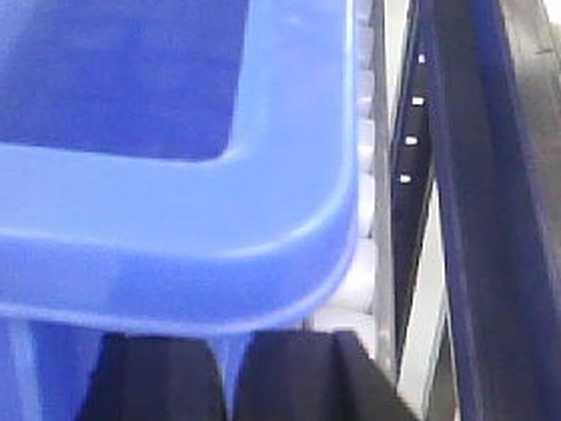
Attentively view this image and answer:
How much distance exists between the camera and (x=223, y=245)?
10.8 cm

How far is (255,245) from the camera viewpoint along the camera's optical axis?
0.356 feet

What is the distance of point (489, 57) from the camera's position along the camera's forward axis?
1.511ft

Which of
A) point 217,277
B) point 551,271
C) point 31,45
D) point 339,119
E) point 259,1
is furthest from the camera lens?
point 31,45

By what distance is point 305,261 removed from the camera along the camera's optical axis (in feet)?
0.367

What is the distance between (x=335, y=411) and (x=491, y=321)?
27.2 centimetres

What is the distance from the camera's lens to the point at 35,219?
0.108 m

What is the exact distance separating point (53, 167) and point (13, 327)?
2.1 centimetres

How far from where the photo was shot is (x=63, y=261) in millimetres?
107

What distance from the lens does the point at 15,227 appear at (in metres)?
0.106

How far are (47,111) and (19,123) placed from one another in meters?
0.014

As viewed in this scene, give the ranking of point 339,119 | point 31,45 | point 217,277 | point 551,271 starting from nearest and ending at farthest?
point 217,277
point 339,119
point 551,271
point 31,45

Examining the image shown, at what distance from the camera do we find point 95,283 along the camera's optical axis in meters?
0.109

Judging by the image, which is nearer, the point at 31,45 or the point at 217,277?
the point at 217,277

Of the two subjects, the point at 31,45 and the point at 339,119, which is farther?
the point at 31,45

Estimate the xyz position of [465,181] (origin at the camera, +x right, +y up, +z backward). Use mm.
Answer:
(78, 13, -425)

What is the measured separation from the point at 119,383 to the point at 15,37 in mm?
365

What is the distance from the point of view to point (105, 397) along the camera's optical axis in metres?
0.100

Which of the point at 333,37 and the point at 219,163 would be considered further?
the point at 333,37

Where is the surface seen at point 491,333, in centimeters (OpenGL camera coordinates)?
(7.4, -4.3, -35.8)

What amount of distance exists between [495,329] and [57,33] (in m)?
0.232

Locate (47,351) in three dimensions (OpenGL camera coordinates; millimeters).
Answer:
(-29, -18, -126)
